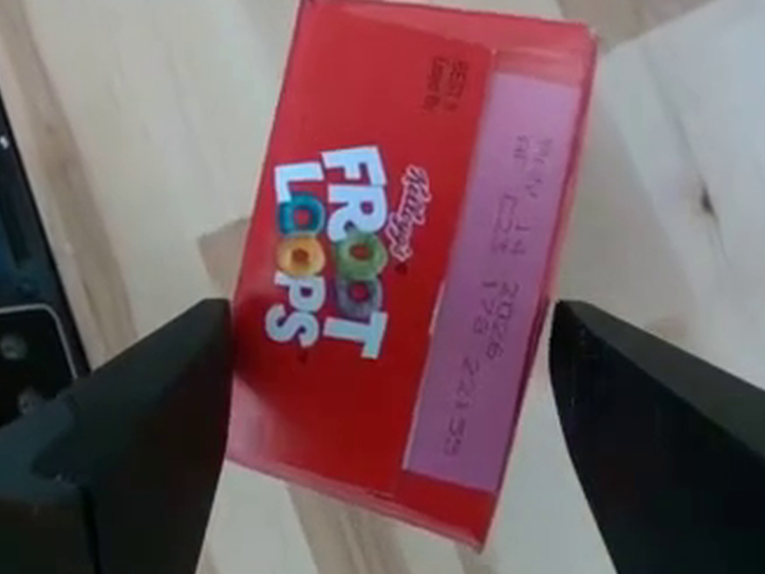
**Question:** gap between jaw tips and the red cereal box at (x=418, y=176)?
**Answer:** Around 2.4 cm, I'd say.

